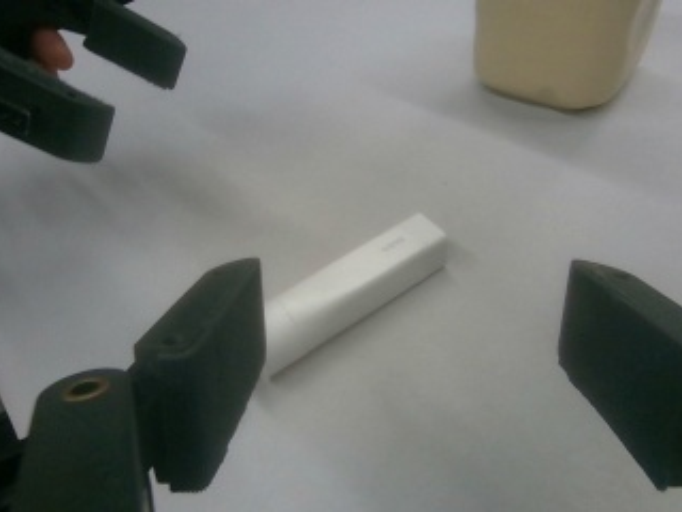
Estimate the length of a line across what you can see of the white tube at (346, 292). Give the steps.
True span ≈ 2.4 cm
Opposite edges: (329, 265), (362, 317)
Apparent span = √((362 - 329)² + (317 - 265)²) = 62 px
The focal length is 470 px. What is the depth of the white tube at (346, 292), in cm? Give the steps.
Distance from the camera = focal length · true span / apparent span = 470 · 2.4 / 62 = 18.2 cm
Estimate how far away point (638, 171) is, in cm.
22.7
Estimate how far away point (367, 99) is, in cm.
29.5
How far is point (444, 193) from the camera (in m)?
0.231
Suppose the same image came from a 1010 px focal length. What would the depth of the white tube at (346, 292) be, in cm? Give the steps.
Distance from the camera = focal length · true span / apparent span = 1010 · 2.4 / 62 = 39.1 cm
